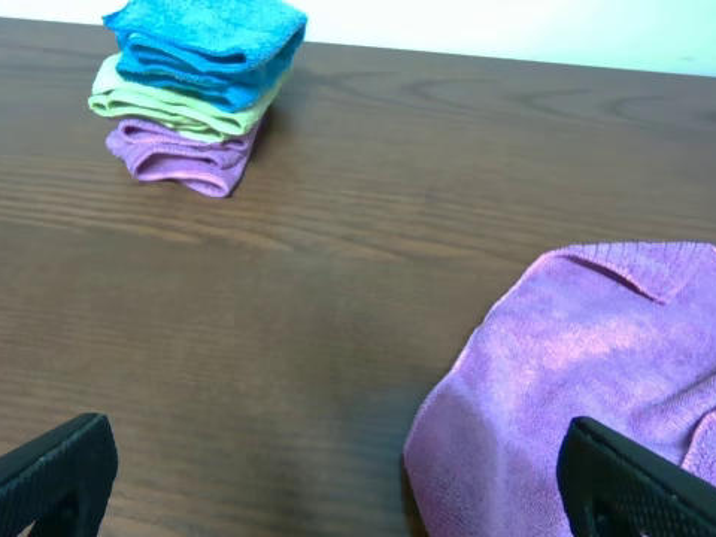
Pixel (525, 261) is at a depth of 13 inches.
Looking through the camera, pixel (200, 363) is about 10 inches away.
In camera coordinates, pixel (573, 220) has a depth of 14 inches.
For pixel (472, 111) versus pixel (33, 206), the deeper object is pixel (472, 111).
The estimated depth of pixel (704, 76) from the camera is 23 inches.
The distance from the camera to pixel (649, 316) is 12 inches.
